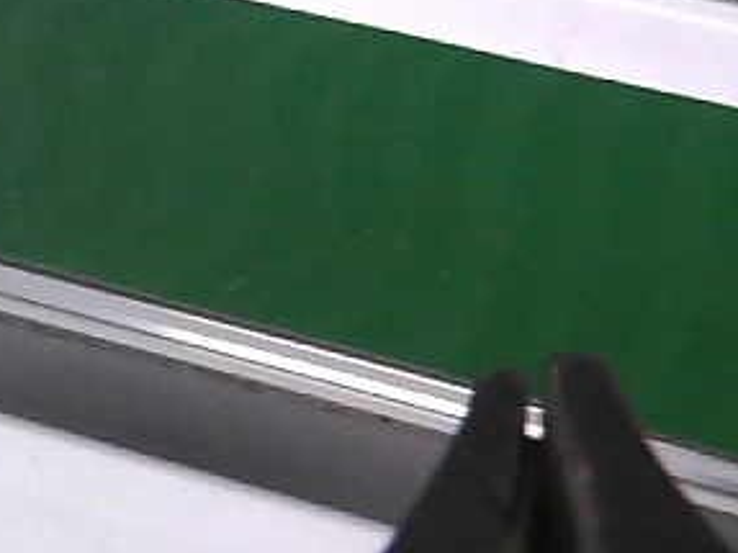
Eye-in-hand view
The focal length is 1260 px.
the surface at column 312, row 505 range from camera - 40.6 cm
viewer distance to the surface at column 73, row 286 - 37.5 cm
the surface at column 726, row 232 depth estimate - 38.2 cm
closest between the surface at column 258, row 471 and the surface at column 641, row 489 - the surface at column 641, row 489
